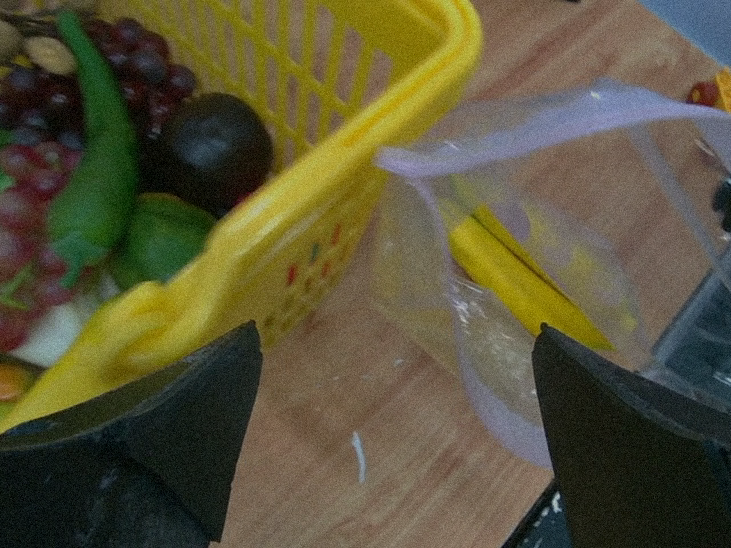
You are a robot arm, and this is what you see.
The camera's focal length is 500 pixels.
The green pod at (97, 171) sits 18.0cm from the gripper's fingertips.
